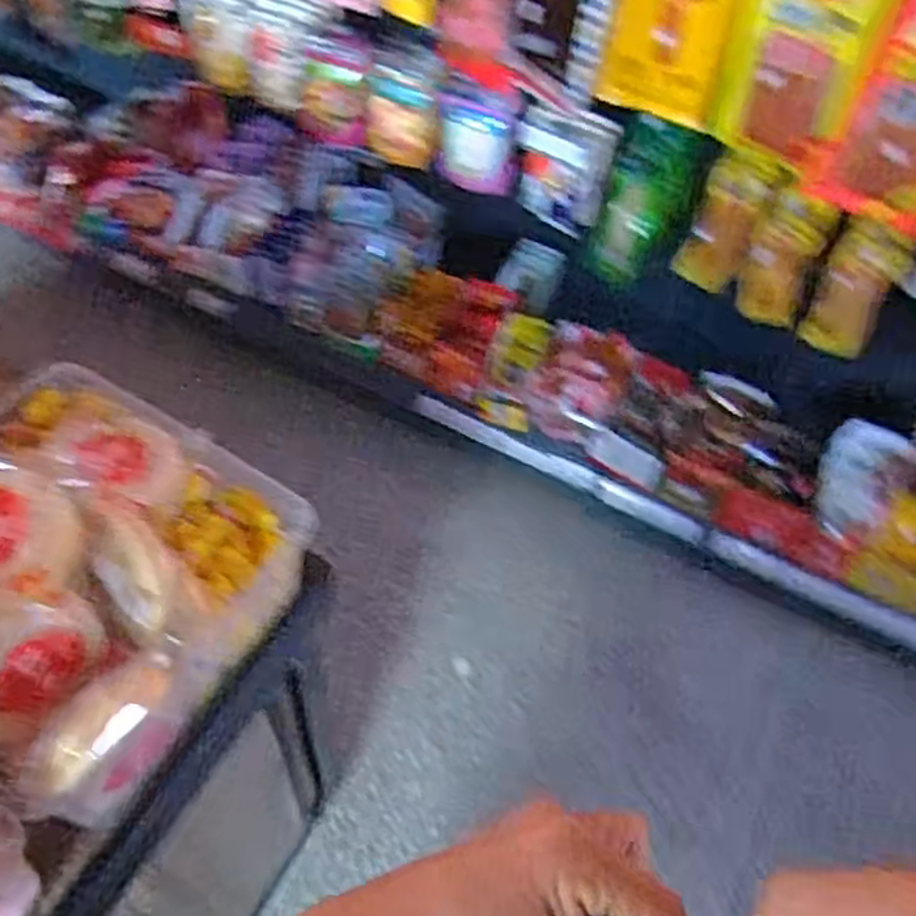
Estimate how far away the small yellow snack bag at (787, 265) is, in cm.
130.0
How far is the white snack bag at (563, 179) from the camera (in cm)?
135.5
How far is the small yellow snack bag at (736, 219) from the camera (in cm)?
132.2
